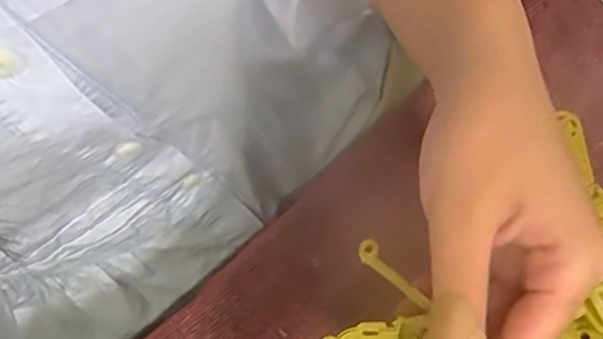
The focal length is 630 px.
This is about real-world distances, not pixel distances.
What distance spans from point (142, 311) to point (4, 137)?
20.7cm

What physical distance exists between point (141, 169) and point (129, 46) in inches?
3.50

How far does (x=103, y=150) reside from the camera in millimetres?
263

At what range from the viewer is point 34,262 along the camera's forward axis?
1.028 ft

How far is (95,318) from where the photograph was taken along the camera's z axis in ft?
1.30

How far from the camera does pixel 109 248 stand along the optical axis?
35.0 cm

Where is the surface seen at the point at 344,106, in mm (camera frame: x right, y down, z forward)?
(31, -43, 444)

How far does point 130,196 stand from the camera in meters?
0.32

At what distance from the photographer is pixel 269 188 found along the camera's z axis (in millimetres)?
413

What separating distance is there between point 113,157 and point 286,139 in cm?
15.1

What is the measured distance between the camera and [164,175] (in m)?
0.32

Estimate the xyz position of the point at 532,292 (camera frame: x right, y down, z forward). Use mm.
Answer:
(74, 39, 192)

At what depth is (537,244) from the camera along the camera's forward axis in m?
0.20

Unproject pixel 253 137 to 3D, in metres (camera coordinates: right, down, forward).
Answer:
(-0.027, -0.018, 0.381)

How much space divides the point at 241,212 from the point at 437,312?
0.20 m

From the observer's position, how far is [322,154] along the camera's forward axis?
0.45m
